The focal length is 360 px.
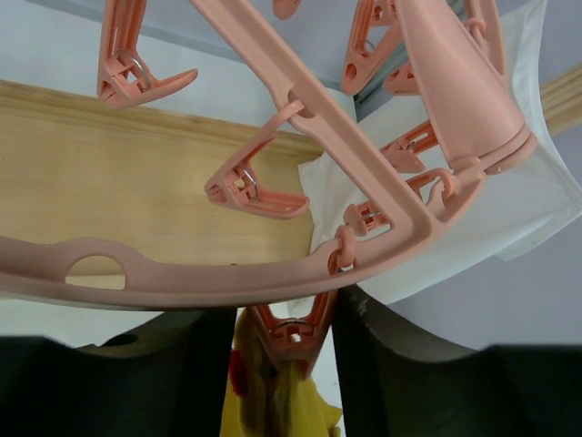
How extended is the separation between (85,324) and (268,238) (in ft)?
0.86

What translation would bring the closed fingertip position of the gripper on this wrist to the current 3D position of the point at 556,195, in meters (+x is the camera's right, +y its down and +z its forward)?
(0.194, -0.039, 0.103)

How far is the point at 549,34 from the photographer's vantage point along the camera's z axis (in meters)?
0.44

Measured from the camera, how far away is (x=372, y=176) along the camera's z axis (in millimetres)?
98

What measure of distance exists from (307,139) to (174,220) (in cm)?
24.7

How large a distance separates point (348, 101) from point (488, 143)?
0.65 m

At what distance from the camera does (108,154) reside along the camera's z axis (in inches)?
18.45

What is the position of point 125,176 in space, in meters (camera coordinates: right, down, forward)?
(-0.219, -0.060, 0.471)

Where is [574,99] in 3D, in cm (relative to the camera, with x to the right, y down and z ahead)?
(24.5, -10.5, 30.4)

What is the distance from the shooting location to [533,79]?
302 millimetres

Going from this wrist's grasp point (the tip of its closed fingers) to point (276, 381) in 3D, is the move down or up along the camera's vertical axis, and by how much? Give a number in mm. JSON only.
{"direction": "down", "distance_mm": 36}

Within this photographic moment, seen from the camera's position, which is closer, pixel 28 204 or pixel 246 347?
pixel 246 347

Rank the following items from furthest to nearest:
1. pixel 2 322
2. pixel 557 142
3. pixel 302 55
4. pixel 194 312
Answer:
pixel 302 55, pixel 557 142, pixel 2 322, pixel 194 312

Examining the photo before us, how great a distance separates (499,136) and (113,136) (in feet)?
1.58

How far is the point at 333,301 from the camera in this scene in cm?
11.0

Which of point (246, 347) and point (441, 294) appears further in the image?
point (441, 294)

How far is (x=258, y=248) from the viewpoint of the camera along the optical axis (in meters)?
0.53

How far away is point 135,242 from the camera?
453mm

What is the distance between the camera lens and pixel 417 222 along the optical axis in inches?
4.13

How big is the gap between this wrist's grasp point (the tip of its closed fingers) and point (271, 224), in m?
0.41

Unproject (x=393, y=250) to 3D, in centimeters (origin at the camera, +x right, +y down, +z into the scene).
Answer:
(3.0, 0.9, 10.6)

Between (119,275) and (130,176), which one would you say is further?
(130,176)

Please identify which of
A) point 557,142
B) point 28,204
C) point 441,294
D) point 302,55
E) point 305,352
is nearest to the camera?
point 305,352

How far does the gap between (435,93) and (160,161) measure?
44.7 cm

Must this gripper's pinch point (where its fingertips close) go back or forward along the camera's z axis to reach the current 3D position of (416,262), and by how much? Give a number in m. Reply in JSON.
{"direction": "forward", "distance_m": 0.196}

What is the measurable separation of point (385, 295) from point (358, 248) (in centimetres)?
30.1

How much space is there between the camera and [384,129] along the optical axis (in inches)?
17.71
